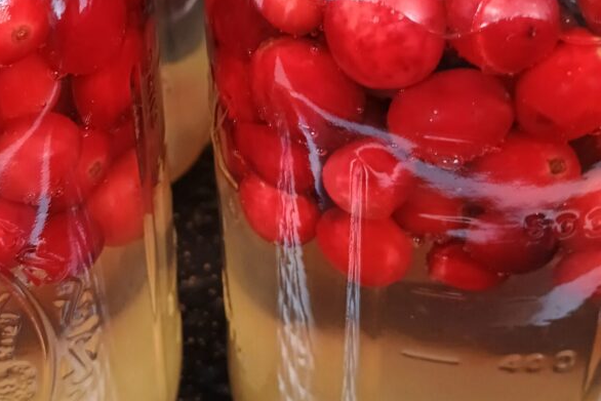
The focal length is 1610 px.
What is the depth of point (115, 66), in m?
0.278
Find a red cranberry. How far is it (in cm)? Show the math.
Position in the image: (452, 115)
Edge pixels: (388, 122), (513, 109)
Size in the image = √((513 - 388)² + (122 - 109)²) = 126 px
Real size ≈ 2.0 cm
Depth = focal length × real size / size in the image = 1610 × 2.0 / 126 = 25.6 cm
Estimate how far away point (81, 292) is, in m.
0.288
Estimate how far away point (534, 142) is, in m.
0.257
